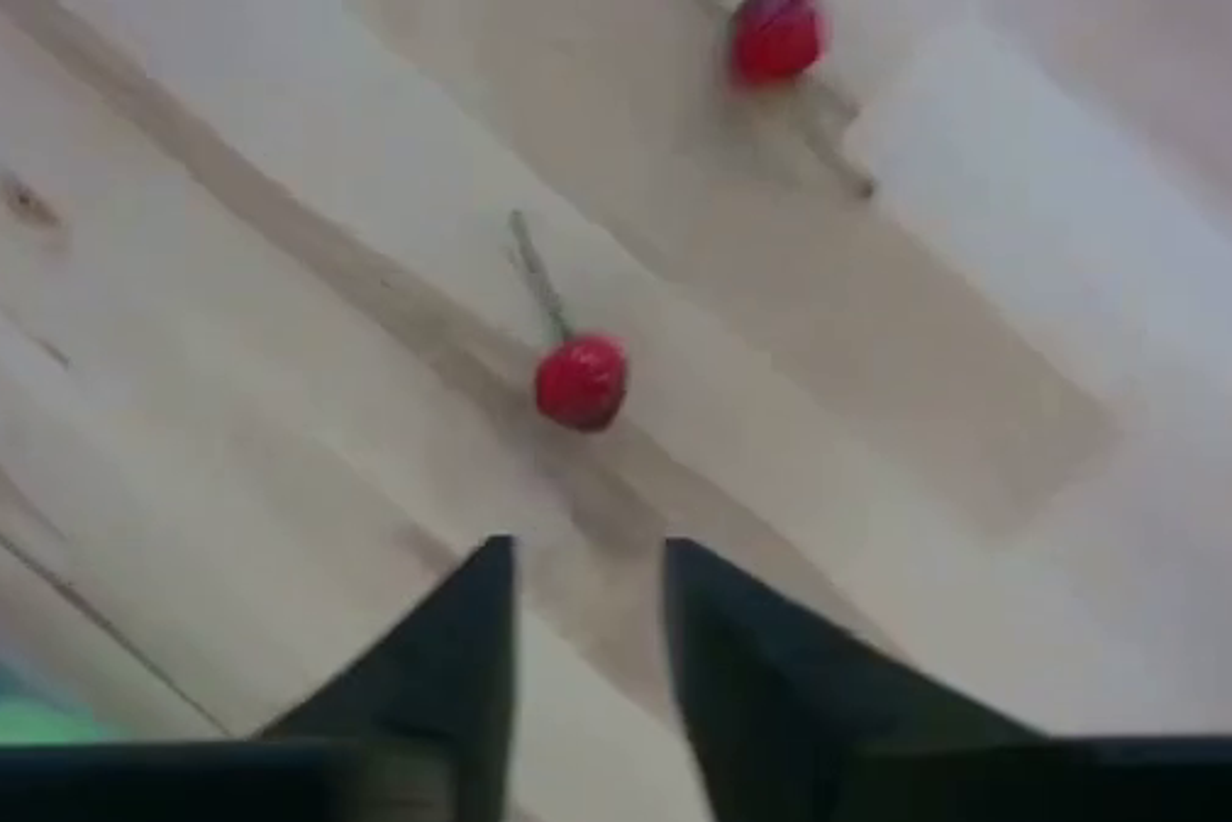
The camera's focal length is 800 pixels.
estimated width of the red cherry located at (581, 374) - 2 cm
the thin stem located at (540, 281) to the red cherry located at (581, 374) straight line - 3 cm
